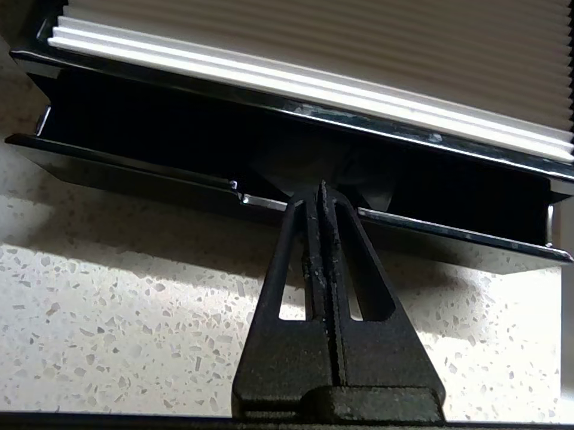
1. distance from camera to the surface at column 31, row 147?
Approximately 13.9 cm
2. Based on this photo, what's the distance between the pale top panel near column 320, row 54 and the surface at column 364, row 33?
Approximately 2.1 cm
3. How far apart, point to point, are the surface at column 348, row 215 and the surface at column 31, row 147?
Approximately 11.5 cm
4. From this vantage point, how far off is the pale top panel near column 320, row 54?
Approximately 14.4 cm
